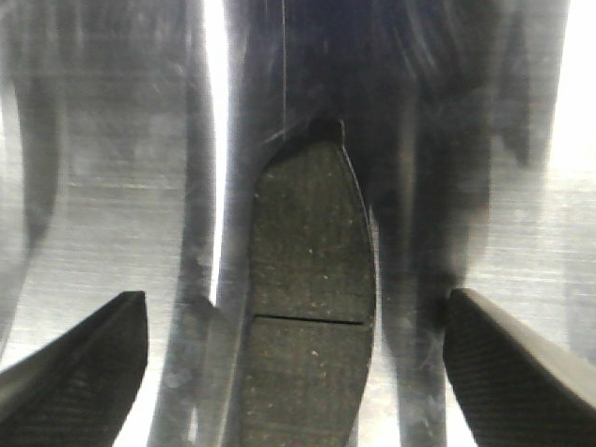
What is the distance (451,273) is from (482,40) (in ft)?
0.209

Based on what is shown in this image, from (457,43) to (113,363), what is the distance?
0.116 m

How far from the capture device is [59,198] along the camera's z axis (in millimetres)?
146

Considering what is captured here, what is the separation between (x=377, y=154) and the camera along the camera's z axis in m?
0.130

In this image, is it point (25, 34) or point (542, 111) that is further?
point (25, 34)

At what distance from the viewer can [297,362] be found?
0.417 ft

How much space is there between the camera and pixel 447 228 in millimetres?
129

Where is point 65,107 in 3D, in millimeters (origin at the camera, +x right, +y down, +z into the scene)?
(-72, -36, 143)

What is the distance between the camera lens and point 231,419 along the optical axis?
14.6cm

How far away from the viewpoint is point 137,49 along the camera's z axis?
0.454ft

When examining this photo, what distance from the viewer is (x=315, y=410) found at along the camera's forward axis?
0.126 metres

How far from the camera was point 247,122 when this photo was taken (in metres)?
0.135

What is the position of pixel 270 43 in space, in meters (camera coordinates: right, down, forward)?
(-0.008, -0.051, 0.131)

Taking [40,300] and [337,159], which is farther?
[40,300]

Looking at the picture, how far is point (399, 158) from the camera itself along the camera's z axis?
5.10 inches

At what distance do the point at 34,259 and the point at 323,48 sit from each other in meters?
0.111

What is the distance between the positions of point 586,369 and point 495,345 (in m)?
0.017

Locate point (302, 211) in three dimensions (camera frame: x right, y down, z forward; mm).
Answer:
(1, -3, 122)

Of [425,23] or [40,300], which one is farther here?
[40,300]

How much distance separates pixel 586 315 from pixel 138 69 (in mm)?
144
